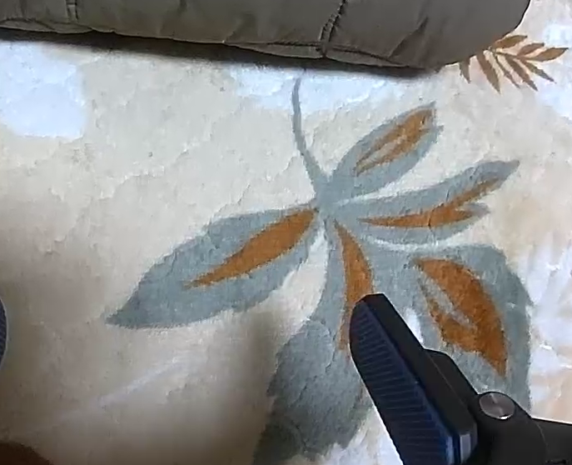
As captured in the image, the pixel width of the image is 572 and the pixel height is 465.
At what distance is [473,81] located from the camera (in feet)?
0.840

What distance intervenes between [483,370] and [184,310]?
10.9 centimetres

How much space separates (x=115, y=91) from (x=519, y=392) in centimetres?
19.6

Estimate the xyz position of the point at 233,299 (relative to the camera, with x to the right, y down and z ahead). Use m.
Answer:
(-0.016, 0.021, 0.162)

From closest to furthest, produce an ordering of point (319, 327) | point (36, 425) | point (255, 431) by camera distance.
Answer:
1. point (36, 425)
2. point (255, 431)
3. point (319, 327)

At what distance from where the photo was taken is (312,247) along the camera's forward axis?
18.0cm

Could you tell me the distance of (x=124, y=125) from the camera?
181mm

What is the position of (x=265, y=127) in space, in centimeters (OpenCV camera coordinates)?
(-0.8, -4.1, 20.2)

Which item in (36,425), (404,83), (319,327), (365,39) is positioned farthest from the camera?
(404,83)

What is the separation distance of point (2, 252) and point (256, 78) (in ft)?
0.421

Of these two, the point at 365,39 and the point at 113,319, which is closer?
the point at 113,319

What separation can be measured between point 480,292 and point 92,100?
0.167m

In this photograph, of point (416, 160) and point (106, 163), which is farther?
point (416, 160)

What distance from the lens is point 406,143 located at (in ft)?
0.714

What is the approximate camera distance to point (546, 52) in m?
0.302

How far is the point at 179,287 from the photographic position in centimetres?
15.8

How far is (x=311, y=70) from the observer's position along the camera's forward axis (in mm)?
228

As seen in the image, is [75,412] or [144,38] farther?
[144,38]

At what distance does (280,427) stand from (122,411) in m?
0.046

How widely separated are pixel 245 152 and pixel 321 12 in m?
0.062

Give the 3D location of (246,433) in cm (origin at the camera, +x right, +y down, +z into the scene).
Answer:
(-0.9, 5.9, 14.3)

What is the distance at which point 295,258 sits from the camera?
176 millimetres

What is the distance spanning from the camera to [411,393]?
3.77 inches
